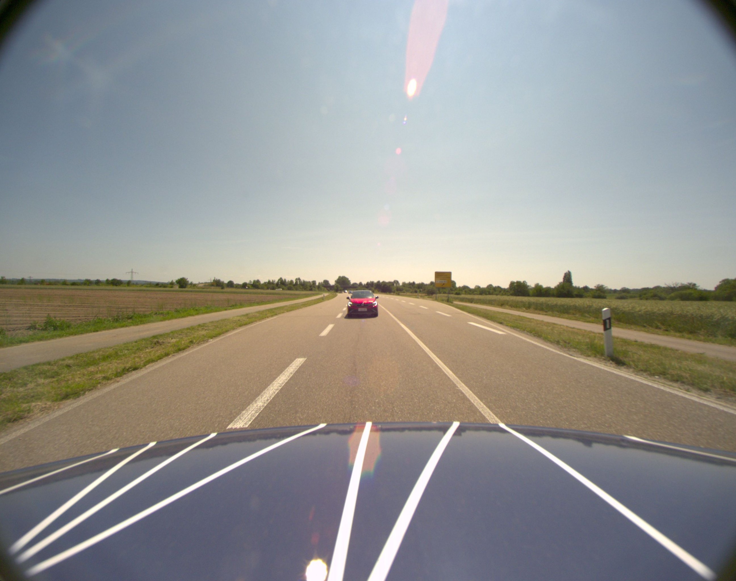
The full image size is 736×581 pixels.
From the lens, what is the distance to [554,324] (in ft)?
48.4

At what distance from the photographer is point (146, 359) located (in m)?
6.79

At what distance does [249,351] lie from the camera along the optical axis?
7370mm

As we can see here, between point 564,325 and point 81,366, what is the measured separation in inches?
806

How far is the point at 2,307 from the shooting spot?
934 inches

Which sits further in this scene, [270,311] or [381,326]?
[270,311]

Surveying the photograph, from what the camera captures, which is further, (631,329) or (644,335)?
(631,329)

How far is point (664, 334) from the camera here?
12395 mm

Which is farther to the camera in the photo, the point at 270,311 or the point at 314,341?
the point at 270,311

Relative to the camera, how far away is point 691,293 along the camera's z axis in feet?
242

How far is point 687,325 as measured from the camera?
12.0m

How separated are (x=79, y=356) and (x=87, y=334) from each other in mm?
4273

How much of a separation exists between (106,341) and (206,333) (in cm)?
302

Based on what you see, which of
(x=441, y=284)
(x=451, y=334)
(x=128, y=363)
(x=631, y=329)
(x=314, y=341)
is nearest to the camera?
(x=128, y=363)

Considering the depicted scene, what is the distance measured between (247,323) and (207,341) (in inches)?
226

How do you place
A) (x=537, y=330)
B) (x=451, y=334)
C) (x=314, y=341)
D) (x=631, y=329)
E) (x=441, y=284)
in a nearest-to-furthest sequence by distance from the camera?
(x=314, y=341) < (x=451, y=334) < (x=537, y=330) < (x=631, y=329) < (x=441, y=284)

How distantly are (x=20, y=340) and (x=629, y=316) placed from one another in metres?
28.2

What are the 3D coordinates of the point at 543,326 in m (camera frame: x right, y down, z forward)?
(9.08, 1.70, 13.50)

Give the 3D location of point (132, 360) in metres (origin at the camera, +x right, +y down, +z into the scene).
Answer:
(-6.21, 1.77, 6.78)

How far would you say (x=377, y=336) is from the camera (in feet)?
30.3

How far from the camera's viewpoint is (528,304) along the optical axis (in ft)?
90.6

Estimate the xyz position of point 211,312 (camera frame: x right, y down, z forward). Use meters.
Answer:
(-11.86, 1.43, 19.47)

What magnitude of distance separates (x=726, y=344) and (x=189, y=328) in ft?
73.0
